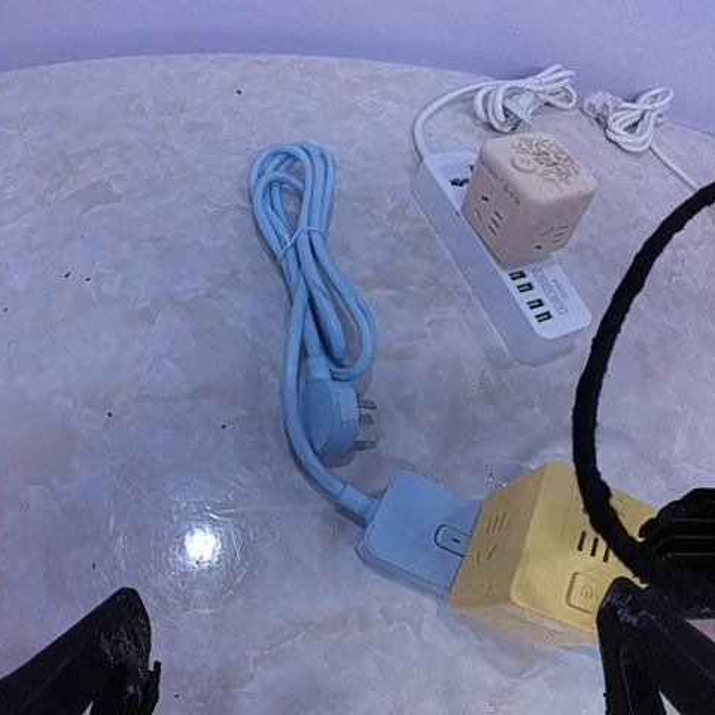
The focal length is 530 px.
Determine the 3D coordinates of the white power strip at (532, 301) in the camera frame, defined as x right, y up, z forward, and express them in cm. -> (10.0, 3.4, 30.6)
